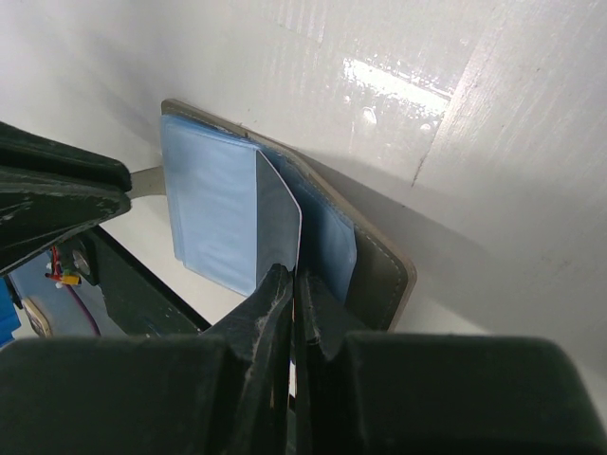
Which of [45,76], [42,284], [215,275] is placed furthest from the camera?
[42,284]

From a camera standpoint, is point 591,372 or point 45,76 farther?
point 45,76

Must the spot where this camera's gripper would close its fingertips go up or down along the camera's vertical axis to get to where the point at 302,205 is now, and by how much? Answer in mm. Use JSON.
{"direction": "up", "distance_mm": 26}

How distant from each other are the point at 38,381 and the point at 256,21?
0.140m

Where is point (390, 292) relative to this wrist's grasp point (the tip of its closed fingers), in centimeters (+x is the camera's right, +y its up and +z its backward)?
(3.6, -0.7, 0.8)

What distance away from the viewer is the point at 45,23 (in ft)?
0.755

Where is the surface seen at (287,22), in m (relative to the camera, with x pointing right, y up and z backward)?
(-0.005, 0.072, -0.131)

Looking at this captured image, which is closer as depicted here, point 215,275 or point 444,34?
point 444,34

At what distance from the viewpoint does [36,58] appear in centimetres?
25.9

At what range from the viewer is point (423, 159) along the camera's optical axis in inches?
4.86

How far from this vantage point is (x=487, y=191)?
116 mm

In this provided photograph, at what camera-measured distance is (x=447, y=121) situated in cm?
11.4

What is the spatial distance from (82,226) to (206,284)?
10.3 centimetres

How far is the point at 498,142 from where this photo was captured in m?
0.107

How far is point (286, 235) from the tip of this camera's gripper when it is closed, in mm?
15

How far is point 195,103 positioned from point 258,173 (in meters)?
0.050

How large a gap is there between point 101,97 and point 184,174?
0.095 metres

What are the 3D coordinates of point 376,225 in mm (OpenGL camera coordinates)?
(30, 0, -147)

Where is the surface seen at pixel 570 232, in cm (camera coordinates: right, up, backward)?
(7.8, -0.2, -10.7)

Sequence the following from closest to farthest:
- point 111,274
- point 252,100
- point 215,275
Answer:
point 252,100 → point 215,275 → point 111,274

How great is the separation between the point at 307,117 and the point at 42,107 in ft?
0.848

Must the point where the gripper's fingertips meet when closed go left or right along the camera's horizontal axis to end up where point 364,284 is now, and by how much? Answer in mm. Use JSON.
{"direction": "right", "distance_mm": 27}

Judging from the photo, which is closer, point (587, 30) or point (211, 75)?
point (587, 30)

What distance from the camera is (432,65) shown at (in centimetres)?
10.9

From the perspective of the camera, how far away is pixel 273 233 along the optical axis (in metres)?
0.168

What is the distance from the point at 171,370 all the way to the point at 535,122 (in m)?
0.109

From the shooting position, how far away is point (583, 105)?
9.2cm
